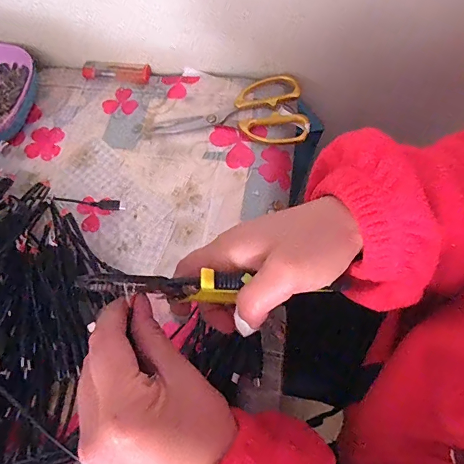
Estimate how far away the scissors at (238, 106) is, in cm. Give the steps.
Edge pixels: (150, 128), (310, 128)
Actual size across the line of sight ≈ 18.6 cm
Size in the image = 310 - 150 = 160 px
Focal length ≈ 390 px
Depth = focal length · actual size / size in the image = 390 · 18.6 / 160 = 45.3 cm
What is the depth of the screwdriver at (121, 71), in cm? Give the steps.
Edge pixels: (82, 70), (151, 74)
Actual size across the line of sight ≈ 8.7 cm
Size in the image = √((151 - 82)² + (74 - 70)²) = 69 px
Depth = focal length · actual size / size in the image = 390 · 8.7 / 69 = 49.2 cm
